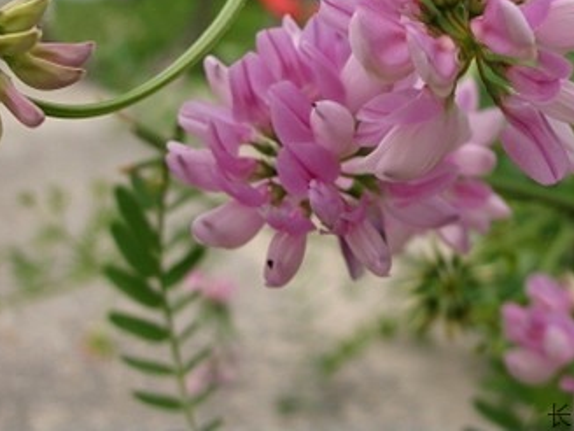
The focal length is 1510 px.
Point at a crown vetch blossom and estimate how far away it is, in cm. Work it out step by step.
Position in the image: (333, 153)
Edge pixels: (179, 121), (504, 205)
Span in the image = √((504 − 179)² + (205 − 121)²) = 336 px
True span ≈ 3.2 cm
Depth = focal length × true span / span in the image = 1510 × 3.2 / 336 = 14.4 cm
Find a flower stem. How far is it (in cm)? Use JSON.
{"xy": [230, 2], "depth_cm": 15.0}
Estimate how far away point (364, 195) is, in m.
0.15
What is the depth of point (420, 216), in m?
0.15
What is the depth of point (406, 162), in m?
0.14
